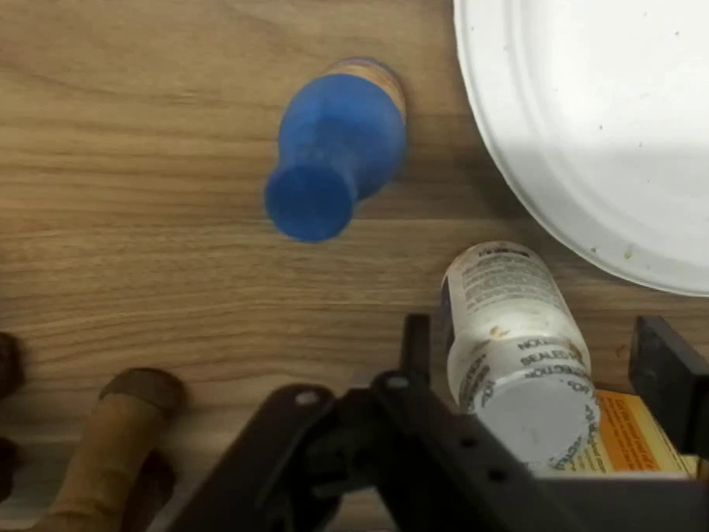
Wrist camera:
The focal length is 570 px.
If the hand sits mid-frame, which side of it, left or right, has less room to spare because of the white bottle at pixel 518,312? right
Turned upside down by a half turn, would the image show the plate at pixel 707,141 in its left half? yes
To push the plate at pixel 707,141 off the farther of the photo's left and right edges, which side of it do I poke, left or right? right
